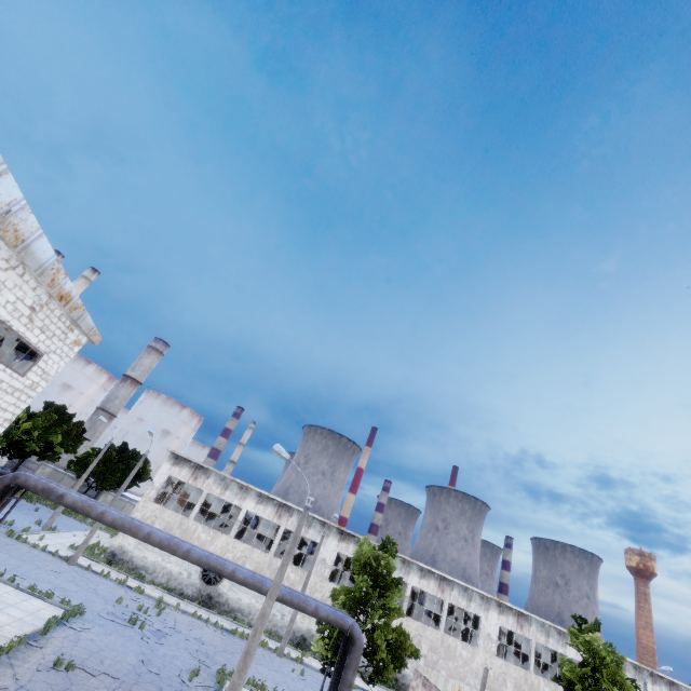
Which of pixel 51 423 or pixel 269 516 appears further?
pixel 51 423

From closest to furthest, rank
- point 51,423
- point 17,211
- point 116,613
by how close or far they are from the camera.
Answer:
point 17,211 < point 116,613 < point 51,423

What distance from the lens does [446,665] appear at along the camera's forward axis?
32062 millimetres

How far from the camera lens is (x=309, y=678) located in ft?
79.8

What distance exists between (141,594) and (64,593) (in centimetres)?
698

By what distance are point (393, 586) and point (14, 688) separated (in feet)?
48.8

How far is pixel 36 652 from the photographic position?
13.9m

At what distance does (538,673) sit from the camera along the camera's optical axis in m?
49.7

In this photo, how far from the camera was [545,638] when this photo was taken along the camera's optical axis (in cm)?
3516

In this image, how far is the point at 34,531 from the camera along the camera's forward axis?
96.1 ft

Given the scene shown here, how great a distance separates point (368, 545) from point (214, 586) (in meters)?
18.9

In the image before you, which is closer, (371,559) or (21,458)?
(371,559)

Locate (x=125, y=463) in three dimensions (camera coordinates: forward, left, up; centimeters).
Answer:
(5228, 3325, -1789)

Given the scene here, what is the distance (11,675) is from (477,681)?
37.0 m

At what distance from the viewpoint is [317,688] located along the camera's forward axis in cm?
2328

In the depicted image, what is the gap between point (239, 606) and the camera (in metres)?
30.2

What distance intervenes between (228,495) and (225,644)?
12059 mm

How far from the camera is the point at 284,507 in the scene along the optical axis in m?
34.4

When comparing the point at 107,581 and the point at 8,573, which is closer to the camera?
the point at 8,573

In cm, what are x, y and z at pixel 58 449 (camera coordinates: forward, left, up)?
(3825, 3174, -1153)

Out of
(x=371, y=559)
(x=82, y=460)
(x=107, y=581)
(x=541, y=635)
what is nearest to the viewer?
(x=371, y=559)

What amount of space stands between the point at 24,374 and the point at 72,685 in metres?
11.8

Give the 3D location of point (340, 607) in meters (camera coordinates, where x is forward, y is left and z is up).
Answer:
(18.14, 0.26, -13.75)
